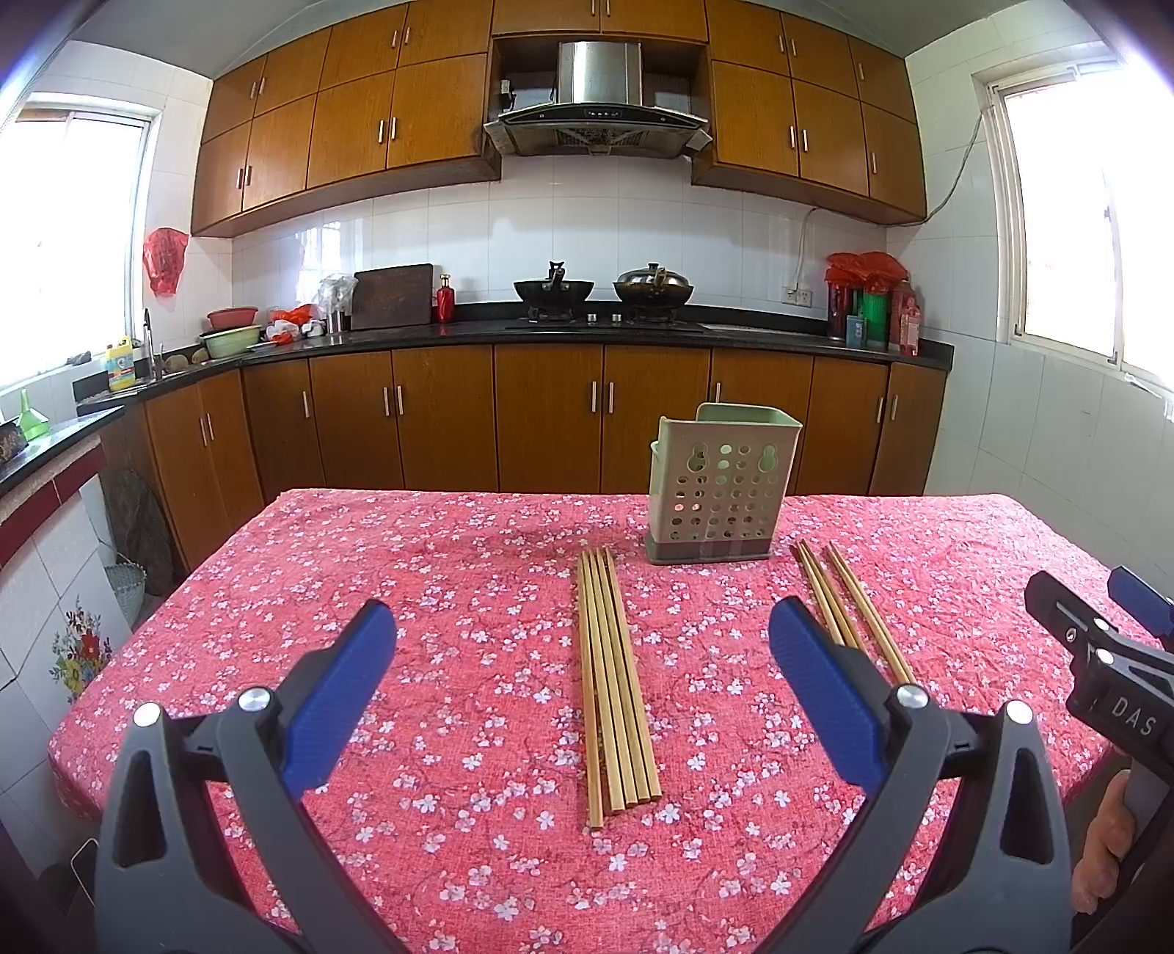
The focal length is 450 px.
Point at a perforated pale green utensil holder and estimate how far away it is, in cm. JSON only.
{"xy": [723, 465], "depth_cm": 37.5}
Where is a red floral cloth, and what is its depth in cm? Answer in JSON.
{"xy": [450, 806], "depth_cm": 18.0}
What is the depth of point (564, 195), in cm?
171.9
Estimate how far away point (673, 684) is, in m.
0.272
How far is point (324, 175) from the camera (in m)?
1.316
